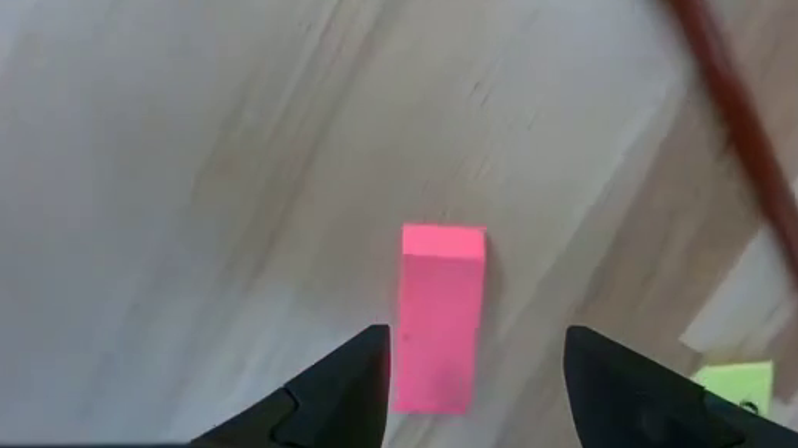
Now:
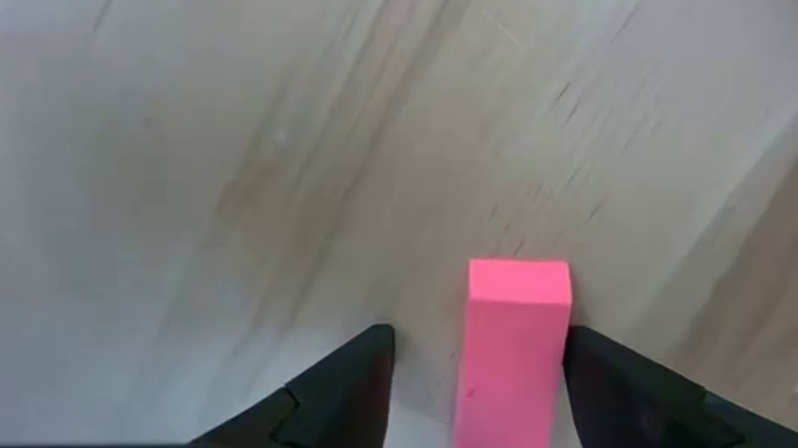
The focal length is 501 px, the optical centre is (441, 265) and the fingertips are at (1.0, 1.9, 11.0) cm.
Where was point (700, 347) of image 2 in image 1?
[597, 301]
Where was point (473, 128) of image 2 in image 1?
[406, 112]
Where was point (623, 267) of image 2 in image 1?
[528, 233]
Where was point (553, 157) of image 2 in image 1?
[469, 141]
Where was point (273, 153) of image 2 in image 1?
[242, 132]
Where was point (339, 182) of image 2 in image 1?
[297, 159]
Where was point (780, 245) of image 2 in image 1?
[655, 217]
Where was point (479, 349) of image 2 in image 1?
[411, 297]
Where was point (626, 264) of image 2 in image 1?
[530, 231]
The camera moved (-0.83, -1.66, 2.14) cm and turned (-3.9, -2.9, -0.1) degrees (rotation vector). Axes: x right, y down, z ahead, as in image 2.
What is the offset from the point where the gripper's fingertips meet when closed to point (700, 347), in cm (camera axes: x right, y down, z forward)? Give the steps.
Match in image 1: (597, 301)
Lens distortion: small
Corrected for the turn = (597, 301) rotated by (3.9, 2.9, 0.1) degrees = (625, 267)
Disparity in y = 267 − 347 = -80 px
Pixels from centre = 267 − 265 = 2 px
Depth = (focal length × move down − pixels from centre × move ahead) / disparity = (501 × (-1.66) − 2 × 2.14) / (-80) = (-831.66 − 4.28) / (-80) = -835.94 / (-80) = 10.4 cm
Right of the camera = (x − centre x) × depth / focal length = (700 − 441) × 10.4 / 501 = 5.4 cm
Down from the camera = (y − centre y) × depth / focal length = (347 − 265) × 10.4 / 501 = 1.7 cm
Offset = (right, down, depth) − fingertips = (5.4, 1.7, 10.4) − (1.0, 1.9, 11.0) = (4.4, -0.2, -0.6) cm
Is that point where the fingertips would close? maybe
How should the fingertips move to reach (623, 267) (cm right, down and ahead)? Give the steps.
Match in image 1: (528, 233)
Lens distortion: small
Corrected for the turn = (528, 233) rotated by (3.9, 2.9, 0.1) degrees = (555, 198)
Disparity in y = 198 − 267 = -69 px
Pixels from centre = 198 − 265 = -67 px
Depth = (focal length × move down − pixels from centre × move ahead) / disparity = (501 × (-1.66) − (-67) × 2.14) / (-69) = (-831.66 − (-143.38)) / (-69) = -688.28 / (-69) = 10.0 cm
Right of the camera = (x − centre x) × depth / focal length = (623 − 441) × 10.0 / 501 = 3.6 cm
Down from the camera = (y − centre y) × depth / focal length = (267 − 265) × 10.0 / 501 = 0.0 cm
Offset = (right, down, depth) − fingertips = (3.6, 0.0, 10.0) − (1.0, 1.9, 11.0) = (2.6, -1.9, -1.0) cm
Is that point where the fingertips would close? no
